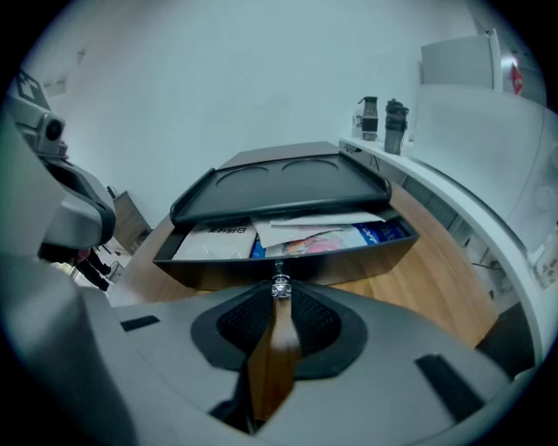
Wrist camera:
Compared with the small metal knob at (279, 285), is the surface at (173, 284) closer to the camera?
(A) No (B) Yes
A
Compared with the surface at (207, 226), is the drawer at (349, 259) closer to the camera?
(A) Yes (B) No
A
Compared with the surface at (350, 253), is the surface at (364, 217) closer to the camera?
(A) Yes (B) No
B
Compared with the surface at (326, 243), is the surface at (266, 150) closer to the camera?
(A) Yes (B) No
B
